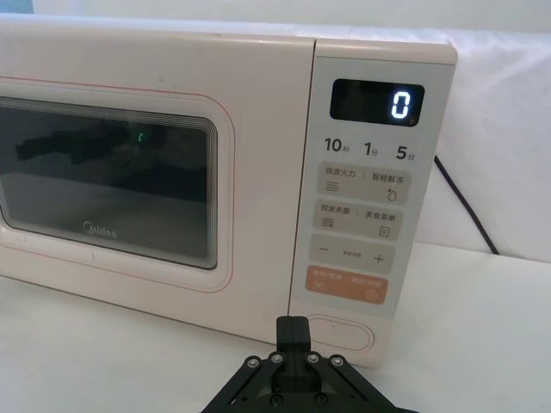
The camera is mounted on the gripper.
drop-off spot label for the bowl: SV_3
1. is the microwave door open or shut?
it's shut
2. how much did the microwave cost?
i can't tell the price of the microwave from a photo.
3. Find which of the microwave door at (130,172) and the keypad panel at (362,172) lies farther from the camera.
microwave door
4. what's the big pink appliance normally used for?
heating up food
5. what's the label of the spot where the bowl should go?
the bowl should go to the spot labelled SV_3.
